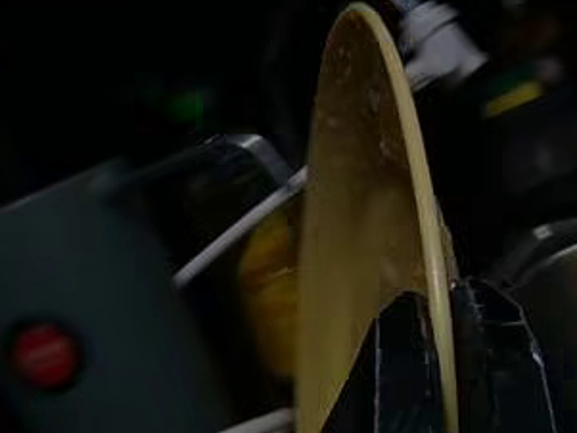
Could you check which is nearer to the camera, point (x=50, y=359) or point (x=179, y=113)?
Point (x=50, y=359)
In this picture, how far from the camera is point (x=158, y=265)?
18.6 inches
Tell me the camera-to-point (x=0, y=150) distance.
21.2 inches
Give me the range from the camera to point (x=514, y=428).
2.8 inches
